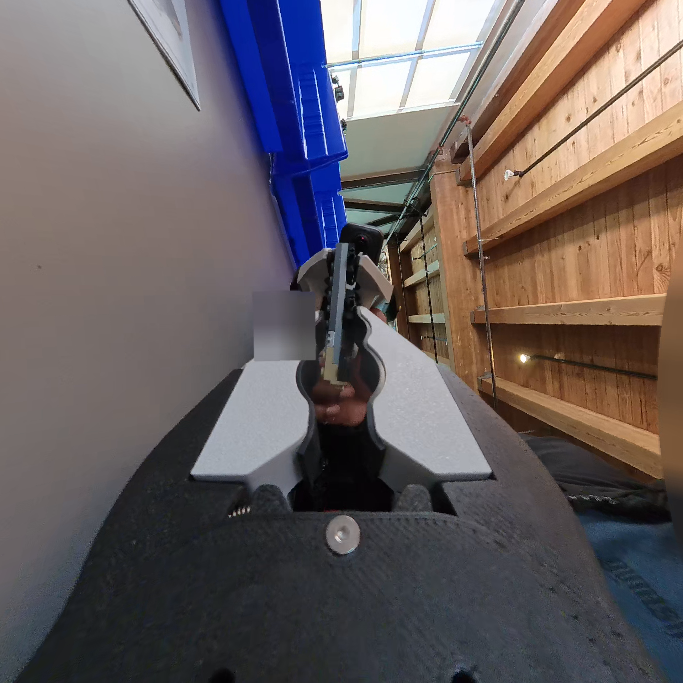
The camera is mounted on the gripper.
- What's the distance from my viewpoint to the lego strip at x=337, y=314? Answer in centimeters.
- 13.7 centimeters
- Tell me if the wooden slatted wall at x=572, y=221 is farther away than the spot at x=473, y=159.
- No
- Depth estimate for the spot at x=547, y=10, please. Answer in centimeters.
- 266.4 centimeters
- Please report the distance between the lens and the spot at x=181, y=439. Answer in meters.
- 0.072 meters
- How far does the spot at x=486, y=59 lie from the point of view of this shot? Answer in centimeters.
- 298.4 centimeters
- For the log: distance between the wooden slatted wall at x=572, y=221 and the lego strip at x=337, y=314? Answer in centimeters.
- 414.3 centimeters
